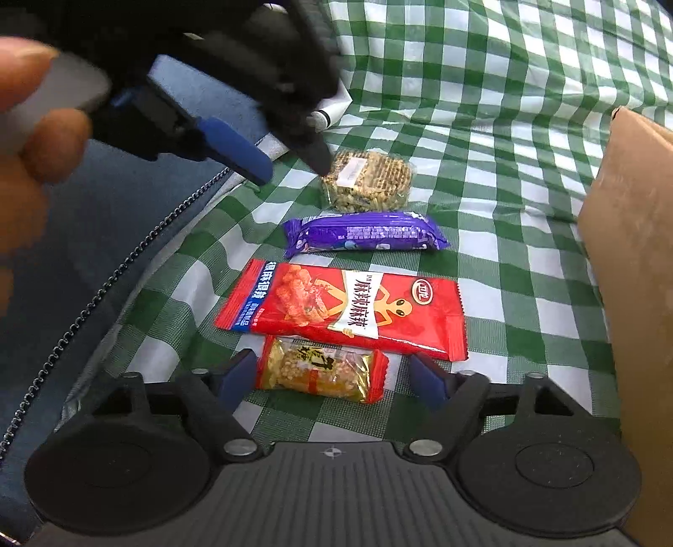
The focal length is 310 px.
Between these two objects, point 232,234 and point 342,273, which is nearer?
point 342,273

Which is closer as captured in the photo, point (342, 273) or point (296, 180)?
point (342, 273)

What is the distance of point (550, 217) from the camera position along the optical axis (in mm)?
247

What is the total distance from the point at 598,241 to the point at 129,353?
34.8 cm

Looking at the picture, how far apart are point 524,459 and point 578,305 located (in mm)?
196

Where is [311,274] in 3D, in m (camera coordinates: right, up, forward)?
(-0.014, 0.005, 0.201)

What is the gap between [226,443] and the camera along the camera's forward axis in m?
0.06

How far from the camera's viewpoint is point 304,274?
0.20 metres

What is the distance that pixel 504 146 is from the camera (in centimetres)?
34.4

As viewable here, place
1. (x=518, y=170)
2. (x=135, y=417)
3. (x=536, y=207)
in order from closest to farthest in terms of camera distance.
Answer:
(x=135, y=417) < (x=536, y=207) < (x=518, y=170)

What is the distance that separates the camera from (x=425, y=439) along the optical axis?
6.0cm

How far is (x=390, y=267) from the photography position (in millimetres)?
213

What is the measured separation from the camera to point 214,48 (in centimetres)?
6.1

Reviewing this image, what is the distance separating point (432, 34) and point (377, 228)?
0.34m

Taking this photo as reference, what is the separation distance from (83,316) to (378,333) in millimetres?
182

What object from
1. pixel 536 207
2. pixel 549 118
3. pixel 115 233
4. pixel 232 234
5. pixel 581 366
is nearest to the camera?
pixel 581 366

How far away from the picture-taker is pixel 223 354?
170 mm

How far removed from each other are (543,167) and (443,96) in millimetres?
181

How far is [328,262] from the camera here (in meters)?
0.22

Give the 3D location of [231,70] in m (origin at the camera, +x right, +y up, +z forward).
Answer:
(-0.028, 0.059, 0.069)

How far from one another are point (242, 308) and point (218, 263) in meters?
0.04

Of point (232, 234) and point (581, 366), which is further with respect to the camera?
point (232, 234)

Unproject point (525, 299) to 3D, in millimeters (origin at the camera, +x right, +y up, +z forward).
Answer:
(133, -12, 189)
